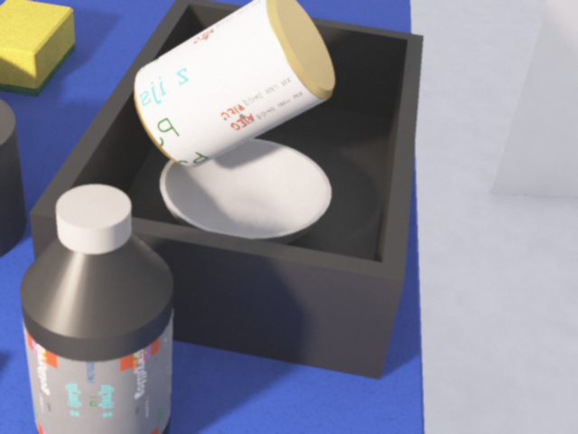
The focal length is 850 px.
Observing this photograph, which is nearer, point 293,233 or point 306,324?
point 306,324

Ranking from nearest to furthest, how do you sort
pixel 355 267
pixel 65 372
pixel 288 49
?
pixel 65 372, pixel 355 267, pixel 288 49

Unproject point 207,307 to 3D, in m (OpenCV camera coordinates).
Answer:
(-0.045, 0.050, 0.469)

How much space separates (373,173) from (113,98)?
8.04 inches

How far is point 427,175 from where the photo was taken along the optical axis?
203.1 cm

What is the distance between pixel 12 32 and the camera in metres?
0.683

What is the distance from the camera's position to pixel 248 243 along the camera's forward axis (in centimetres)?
44.7

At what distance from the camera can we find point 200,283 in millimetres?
459

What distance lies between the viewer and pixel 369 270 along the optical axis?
0.439 metres

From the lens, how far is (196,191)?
58.4 centimetres

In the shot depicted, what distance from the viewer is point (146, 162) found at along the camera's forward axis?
622 millimetres

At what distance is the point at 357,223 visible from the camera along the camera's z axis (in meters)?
0.589

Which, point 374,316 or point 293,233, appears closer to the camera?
point 374,316

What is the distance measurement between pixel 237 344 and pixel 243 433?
5.7 cm

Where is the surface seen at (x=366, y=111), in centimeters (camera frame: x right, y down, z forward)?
(6.4, -8.8, 70.8)

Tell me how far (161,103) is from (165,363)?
19.1 cm

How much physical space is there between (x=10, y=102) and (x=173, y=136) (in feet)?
0.697

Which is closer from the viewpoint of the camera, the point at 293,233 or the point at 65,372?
the point at 65,372

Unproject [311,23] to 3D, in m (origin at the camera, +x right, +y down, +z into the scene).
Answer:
(0.014, -0.124, 0.545)

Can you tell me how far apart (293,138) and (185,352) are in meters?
0.239

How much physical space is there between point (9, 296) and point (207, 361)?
0.417ft

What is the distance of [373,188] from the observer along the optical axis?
624 mm

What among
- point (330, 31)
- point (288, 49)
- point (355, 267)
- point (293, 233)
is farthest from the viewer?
point (330, 31)
